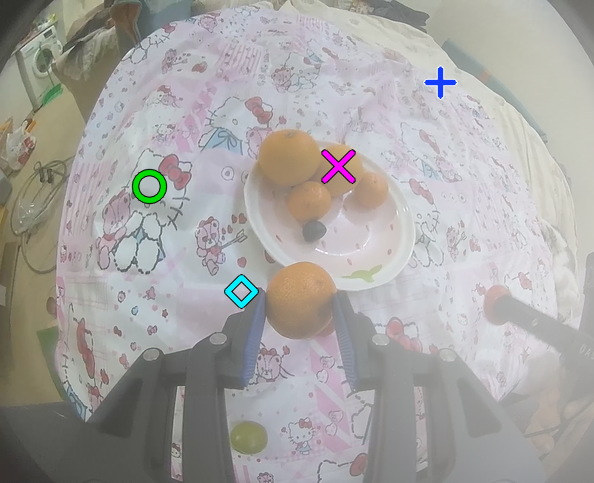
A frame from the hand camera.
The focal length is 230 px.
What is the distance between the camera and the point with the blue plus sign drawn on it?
0.599 m
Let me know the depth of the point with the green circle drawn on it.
0.190 m
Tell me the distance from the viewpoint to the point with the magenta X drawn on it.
0.230 m
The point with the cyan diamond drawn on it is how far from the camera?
0.195 m
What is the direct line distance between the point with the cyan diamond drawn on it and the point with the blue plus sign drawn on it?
0.968 m
